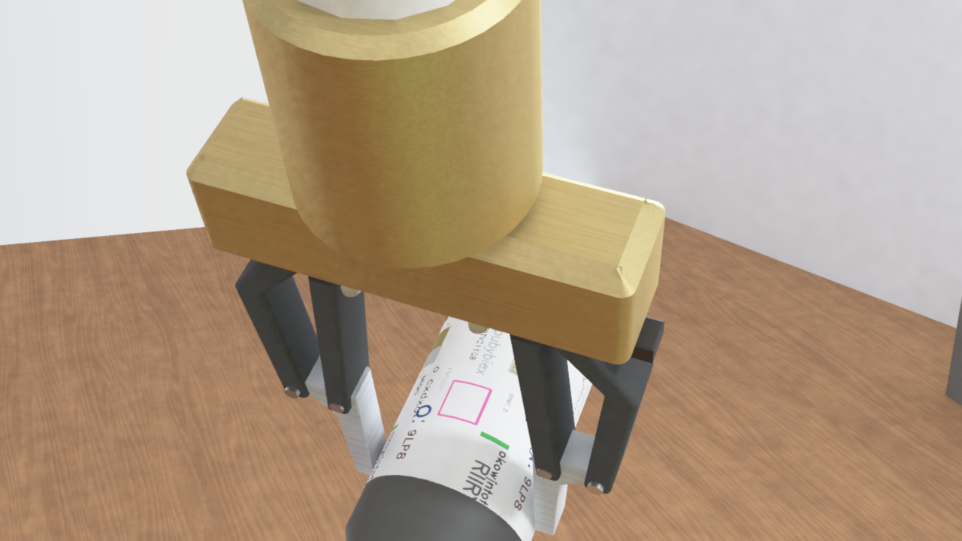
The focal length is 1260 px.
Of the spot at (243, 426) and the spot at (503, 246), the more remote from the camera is the spot at (243, 426).
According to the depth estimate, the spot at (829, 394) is three hundred one centimetres from the camera.
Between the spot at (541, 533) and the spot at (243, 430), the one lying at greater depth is the spot at (243, 430).
